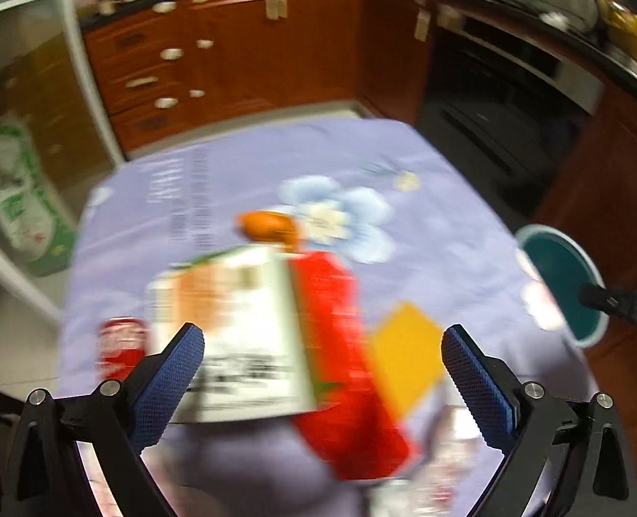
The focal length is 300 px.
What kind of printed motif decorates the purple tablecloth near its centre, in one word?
Flower

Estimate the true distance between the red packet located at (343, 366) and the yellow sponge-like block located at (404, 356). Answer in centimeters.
7.3 cm

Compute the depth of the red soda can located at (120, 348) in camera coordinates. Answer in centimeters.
19.7 cm

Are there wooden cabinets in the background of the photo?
Yes, there are wooden cabinets in the background.

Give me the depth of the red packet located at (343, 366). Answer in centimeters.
17.3 cm

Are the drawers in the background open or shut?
The drawers are shut.

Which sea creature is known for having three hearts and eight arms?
The octopus

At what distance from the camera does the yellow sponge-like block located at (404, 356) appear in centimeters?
22.1 cm

